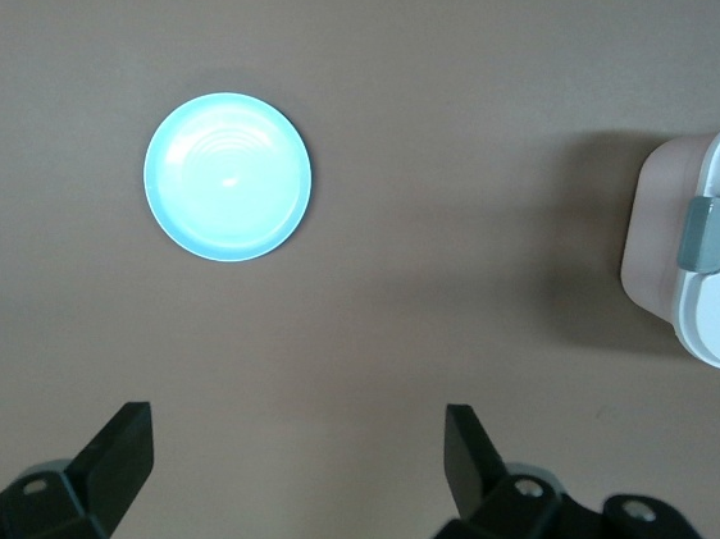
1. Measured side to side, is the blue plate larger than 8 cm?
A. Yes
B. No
A. Yes
